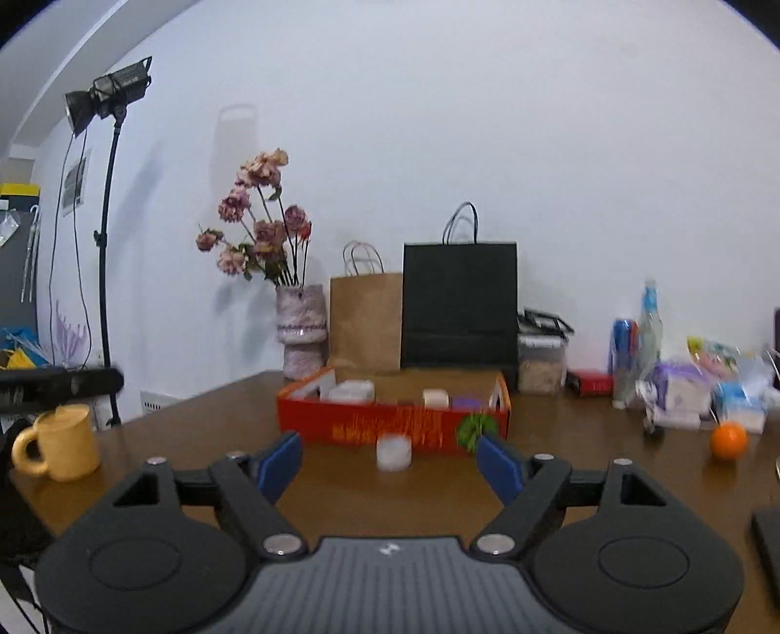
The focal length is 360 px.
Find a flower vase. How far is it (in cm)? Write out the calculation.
Pixel: (302, 318)
Opposite edges: (277, 333), (326, 331)
Size in pixels = √((326 − 277)² + (333 − 331)²) = 49 px
Actual size ≈ 12.6 cm
Depth = focal length × actual size / size in pixels = 360 × 12.6 / 49 = 92.6 cm
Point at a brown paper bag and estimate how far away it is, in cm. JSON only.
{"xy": [364, 302], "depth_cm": 87.7}
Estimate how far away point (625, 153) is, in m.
0.667
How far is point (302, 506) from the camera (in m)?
0.350
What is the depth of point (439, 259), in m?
0.762
